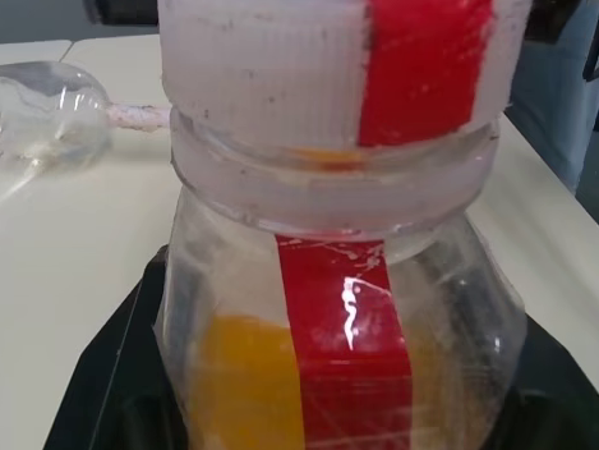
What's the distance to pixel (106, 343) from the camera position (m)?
0.065 m

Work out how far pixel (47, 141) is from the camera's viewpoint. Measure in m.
0.329 m

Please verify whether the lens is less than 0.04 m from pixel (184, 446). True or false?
False

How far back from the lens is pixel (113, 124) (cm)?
33.0 cm

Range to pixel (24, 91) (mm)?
315 mm

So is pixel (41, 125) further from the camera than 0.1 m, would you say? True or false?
True

